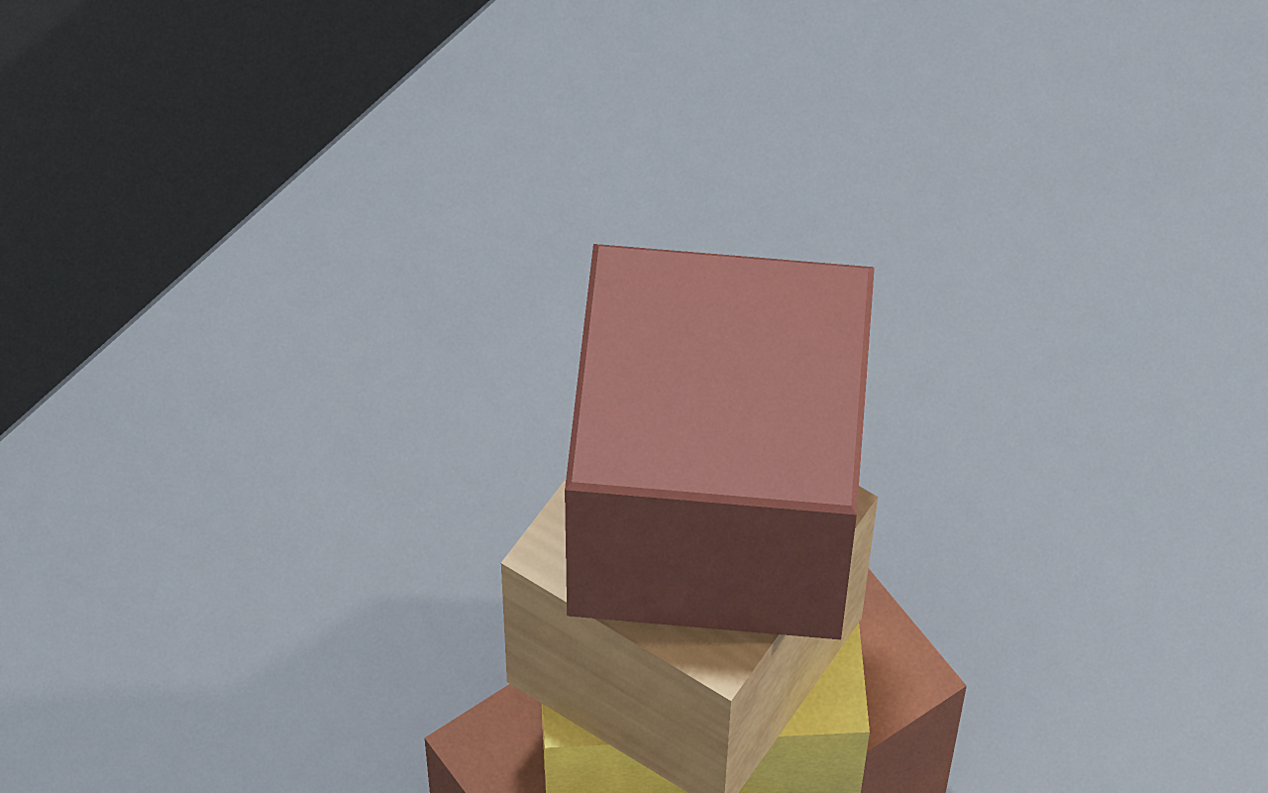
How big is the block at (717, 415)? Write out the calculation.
True size ≈ 5.7 cm
Opposite edges: (700, 627), (731, 255)
Size in pixels = √((731 − 700)² + (627 − 255)²) = 373 px
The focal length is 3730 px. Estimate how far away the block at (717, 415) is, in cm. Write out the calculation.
Distance = focal length × true size ÷ size in pixels = 3730 × 5.7 ÷ 373 = 57.0 cm
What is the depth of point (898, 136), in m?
0.748
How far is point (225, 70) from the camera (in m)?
0.931
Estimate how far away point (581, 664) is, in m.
0.583
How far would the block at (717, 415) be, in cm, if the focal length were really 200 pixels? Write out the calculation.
Distance = focal length × true size ÷ size in pixels = 200 × 5.7 ÷ 373 = 3.1 cm
